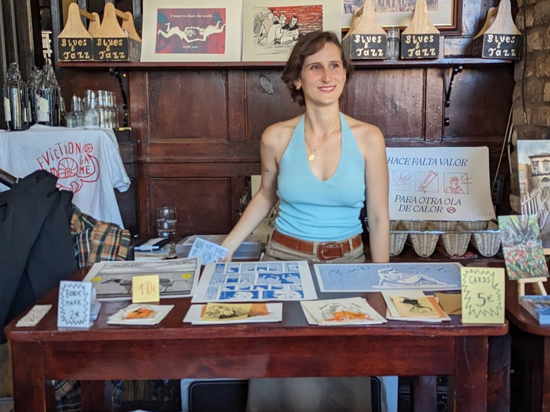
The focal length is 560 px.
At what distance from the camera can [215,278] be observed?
152 centimetres

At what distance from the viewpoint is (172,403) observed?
7.74ft

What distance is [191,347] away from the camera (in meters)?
1.20

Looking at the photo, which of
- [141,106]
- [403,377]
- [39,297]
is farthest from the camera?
[141,106]

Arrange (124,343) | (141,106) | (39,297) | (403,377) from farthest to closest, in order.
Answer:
1. (141,106)
2. (403,377)
3. (39,297)
4. (124,343)

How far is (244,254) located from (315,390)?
28.3 inches

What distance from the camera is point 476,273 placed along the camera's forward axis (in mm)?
1156

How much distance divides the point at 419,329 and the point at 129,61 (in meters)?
2.15

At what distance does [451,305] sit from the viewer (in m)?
1.28

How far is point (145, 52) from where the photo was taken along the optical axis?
289 cm

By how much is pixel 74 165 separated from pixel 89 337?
1669mm

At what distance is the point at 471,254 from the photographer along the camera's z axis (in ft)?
8.47

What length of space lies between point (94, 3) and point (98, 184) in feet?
3.92

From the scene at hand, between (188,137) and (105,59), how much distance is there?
0.58 meters

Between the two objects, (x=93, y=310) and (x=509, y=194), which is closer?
(x=93, y=310)

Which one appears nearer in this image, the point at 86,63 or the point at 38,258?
the point at 38,258

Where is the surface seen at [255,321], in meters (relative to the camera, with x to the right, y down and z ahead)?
(-0.04, 0.25, 1.20)

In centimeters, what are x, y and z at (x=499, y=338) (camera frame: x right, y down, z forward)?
(53, 31, 130)

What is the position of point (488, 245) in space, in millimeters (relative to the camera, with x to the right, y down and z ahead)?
(975, 179, 2521)

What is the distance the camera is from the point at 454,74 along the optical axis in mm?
2858

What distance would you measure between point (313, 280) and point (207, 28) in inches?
73.5

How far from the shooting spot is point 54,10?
3.09m

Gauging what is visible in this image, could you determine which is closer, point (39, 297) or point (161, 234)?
point (39, 297)
